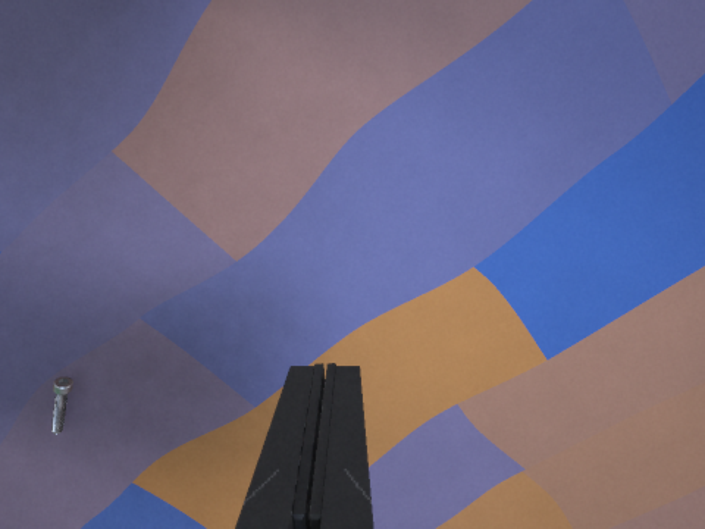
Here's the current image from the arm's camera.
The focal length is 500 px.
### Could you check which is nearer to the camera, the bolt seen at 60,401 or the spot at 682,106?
I'd say the spot at 682,106.

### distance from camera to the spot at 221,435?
The spot at 221,435 sits about 8.0 inches away.

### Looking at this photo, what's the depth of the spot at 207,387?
I'd estimate 7.5 inches.

